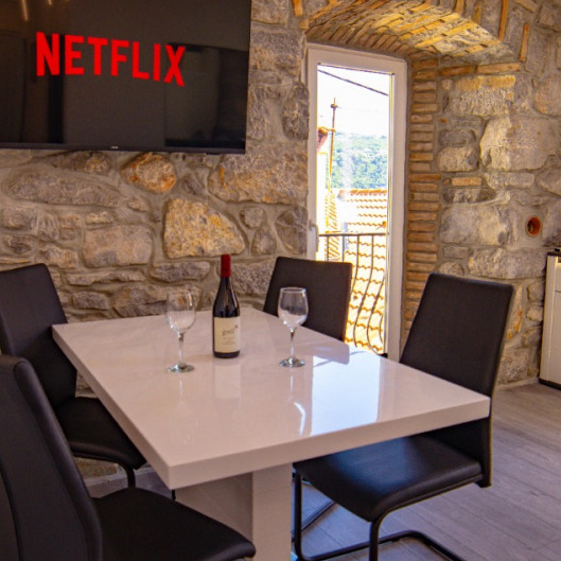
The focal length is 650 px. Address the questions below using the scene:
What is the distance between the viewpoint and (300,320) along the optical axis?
70.0 inches

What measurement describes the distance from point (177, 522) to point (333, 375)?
0.52m

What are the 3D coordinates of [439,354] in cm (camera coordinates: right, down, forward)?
(50, 23, 203)

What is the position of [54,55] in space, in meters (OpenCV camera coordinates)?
(-0.83, -0.83, 2.40)

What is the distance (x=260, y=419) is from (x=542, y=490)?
1.84m

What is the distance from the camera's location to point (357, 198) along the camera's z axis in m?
3.97

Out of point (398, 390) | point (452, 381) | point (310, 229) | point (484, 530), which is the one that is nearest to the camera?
point (398, 390)

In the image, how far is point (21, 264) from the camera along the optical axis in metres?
2.52

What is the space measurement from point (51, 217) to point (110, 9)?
83 cm

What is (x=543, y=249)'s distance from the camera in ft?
13.1

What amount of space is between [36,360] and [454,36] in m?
2.80

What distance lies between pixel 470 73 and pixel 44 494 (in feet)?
11.7

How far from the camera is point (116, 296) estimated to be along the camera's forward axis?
2712mm

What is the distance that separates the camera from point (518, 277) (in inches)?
153

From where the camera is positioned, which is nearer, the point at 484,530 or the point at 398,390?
the point at 398,390

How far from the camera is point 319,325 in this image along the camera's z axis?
2.52 meters

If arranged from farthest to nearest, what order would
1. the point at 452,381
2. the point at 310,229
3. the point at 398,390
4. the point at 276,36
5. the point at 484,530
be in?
1. the point at 310,229
2. the point at 276,36
3. the point at 484,530
4. the point at 452,381
5. the point at 398,390

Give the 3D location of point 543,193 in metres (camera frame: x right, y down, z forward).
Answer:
(1.61, -0.53, 3.98)

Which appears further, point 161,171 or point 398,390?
point 161,171

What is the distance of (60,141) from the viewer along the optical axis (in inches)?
96.9

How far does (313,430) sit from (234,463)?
0.19m

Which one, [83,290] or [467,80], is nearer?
[83,290]

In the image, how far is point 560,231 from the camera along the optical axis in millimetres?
4065
